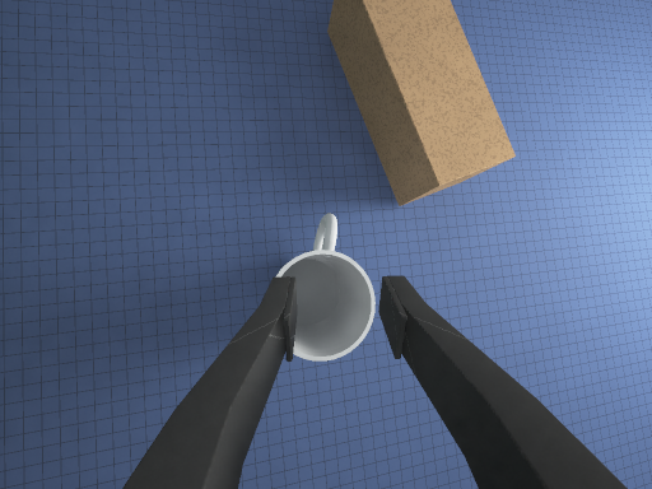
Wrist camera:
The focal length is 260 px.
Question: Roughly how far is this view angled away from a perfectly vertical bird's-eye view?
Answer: 11°.

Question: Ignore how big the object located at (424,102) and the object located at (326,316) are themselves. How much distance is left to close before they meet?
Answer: 9.6 centimeters.

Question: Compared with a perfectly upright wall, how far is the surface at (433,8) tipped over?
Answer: 90°.

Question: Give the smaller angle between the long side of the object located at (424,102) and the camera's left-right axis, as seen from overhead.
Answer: 68°.

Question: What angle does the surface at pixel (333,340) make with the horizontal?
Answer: 90°.

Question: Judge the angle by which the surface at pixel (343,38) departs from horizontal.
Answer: 90°.

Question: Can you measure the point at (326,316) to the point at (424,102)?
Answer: 23.0 centimeters.

